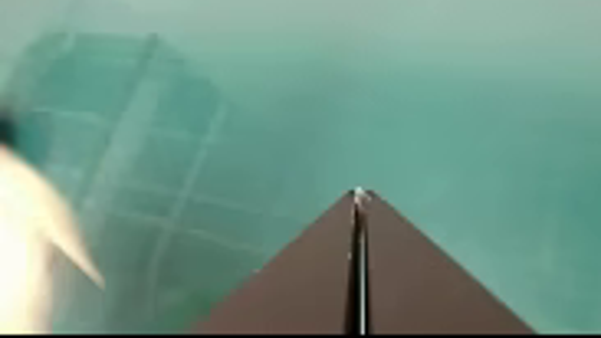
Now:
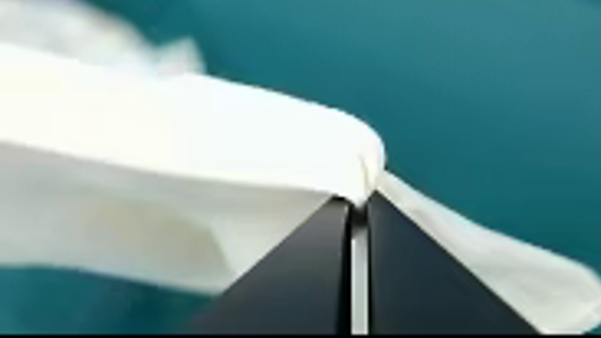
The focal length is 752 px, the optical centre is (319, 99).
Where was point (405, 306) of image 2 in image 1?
on the gripper
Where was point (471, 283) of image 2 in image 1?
on the gripper
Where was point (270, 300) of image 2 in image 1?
on the gripper
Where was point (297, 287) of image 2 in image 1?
on the gripper
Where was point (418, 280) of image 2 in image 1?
on the gripper
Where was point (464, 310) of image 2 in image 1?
on the gripper
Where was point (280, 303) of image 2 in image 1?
on the gripper
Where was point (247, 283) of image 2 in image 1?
on the gripper
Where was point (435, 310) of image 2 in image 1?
on the gripper
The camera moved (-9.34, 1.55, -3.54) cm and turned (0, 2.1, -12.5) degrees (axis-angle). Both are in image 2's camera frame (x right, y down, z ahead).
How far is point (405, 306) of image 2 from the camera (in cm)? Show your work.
Same point in image 1: it moves with the camera, so can't triangulate
Depth ≈ 11.4 cm
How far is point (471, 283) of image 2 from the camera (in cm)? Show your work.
Same point in image 1: it moves with the camera, so can't triangulate
Depth ≈ 11.9 cm
